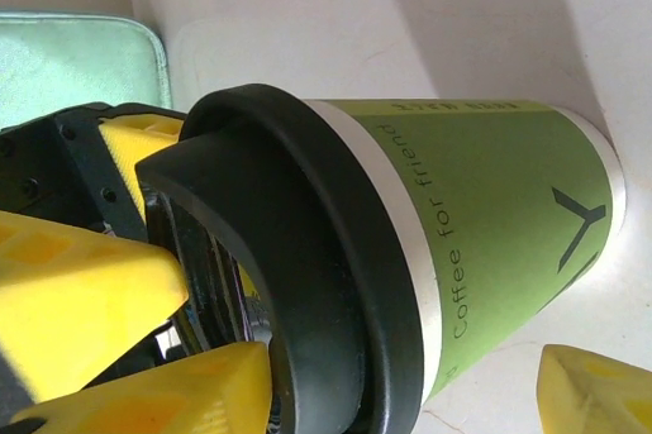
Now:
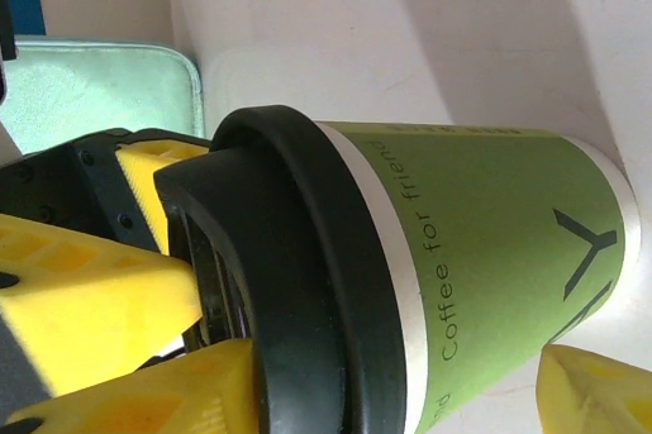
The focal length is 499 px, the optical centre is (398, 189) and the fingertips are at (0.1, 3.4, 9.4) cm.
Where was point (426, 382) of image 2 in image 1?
[439, 360]
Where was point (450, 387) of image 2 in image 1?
[457, 361]
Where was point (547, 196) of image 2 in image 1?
[546, 175]
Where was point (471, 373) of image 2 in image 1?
[476, 346]
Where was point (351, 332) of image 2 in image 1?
[374, 324]
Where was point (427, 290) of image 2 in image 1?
[442, 275]
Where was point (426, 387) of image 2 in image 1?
[438, 364]
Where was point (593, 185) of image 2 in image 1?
[585, 160]
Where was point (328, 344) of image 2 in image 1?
[349, 335]
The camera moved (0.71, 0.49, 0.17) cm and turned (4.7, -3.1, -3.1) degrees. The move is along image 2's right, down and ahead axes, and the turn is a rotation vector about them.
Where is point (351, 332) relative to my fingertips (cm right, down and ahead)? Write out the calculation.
Match in image 1: (374, 324)
Lens distortion: small
Corrected for the turn = (374, 324) rotated by (-4.7, 3.1, 3.1) degrees = (392, 368)
Disparity in x = 392 - 351 = 41 px
Pixels from centre = 392 - 398 = -6 px
Depth = (focal length * move right - pixels from centre * move ahead) / disparity = (499 * 0.71 - (-6) * 0.17) / 41 = (354.29 - (-1.02)) / 41 = 355.31 / 41 = 8.7 cm
Right of the camera = (x - centre x) * depth / focal length = (351 - 398) * 8.7 / 499 = -0.8 cm
Down from the camera = (y - centre y) * depth / focal length = (332 - 189) * 8.7 / 499 = 2.5 cm
Offset = (right, down, depth) - fingertips = (-0.8, 2.5, 8.7) - (0.1, 3.4, 9.4) = (-0.9, -0.9, -0.7) cm
If I closed now, would that point be between the fingertips? maybe
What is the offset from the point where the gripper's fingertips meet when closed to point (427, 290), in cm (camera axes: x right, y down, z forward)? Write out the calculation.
Match in image 1: (442, 275)
Lens distortion: small
Corrected for the turn = (442, 275) rotated by (-4.7, 3.1, 3.1) degrees = (464, 322)
Disparity in x = 464 - 427 = 37 px
Pixels from centre = 464 - 398 = 66 px
Depth = (focal length * move right - pixels from centre * move ahead) / disparity = (499 * 0.71 - 66 * 0.17) / 37 = (354.29 - 11.22) / 37 = 343.07 / 37 = 9.3 cm
Right of the camera = (x - centre x) * depth / focal length = (427 - 398) * 9.3 / 499 = 0.5 cm
Down from the camera = (y - centre y) * depth / focal length = (290 - 189) * 9.3 / 499 = 1.9 cm
Offset = (right, down, depth) - fingertips = (0.5, 1.9, 9.3) - (0.1, 3.4, 9.4) = (0.4, -1.5, -0.1) cm
If I closed now, would that point be between the fingertips? maybe
